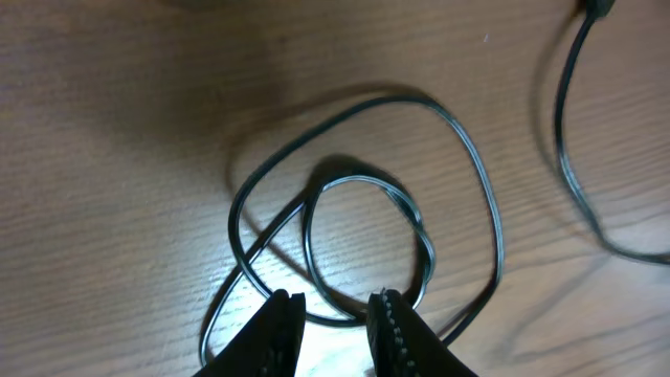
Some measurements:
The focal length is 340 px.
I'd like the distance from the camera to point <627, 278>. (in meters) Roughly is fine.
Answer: About 0.24 m from the camera.
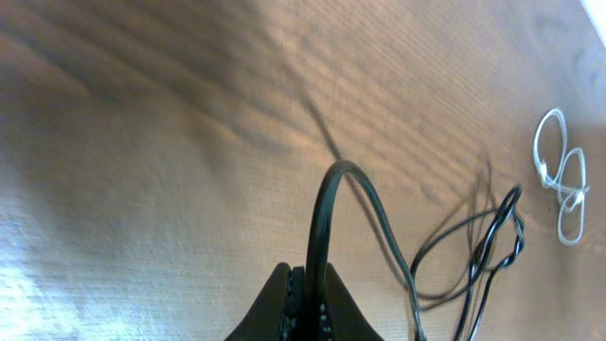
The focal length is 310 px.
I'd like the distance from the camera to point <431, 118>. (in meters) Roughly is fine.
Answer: About 0.27 m from the camera.
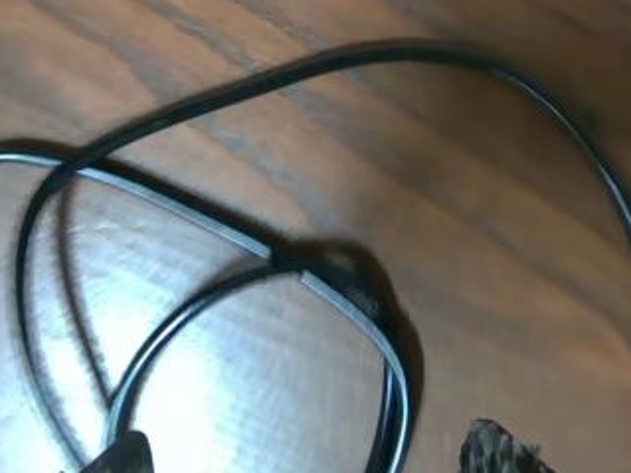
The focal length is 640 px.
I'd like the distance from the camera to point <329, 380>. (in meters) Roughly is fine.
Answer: About 0.16 m from the camera.
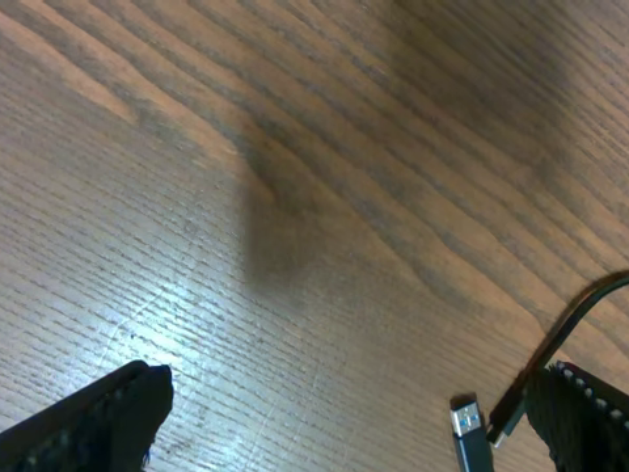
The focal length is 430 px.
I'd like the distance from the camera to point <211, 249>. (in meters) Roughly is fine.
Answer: About 0.17 m from the camera.
